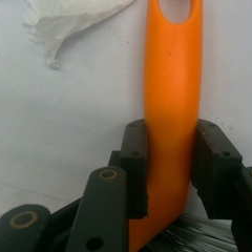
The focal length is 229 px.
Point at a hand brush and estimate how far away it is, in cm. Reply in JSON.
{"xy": [171, 83], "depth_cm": 8.2}
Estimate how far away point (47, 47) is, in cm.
10.8
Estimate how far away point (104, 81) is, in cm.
11.0
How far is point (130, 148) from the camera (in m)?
0.07
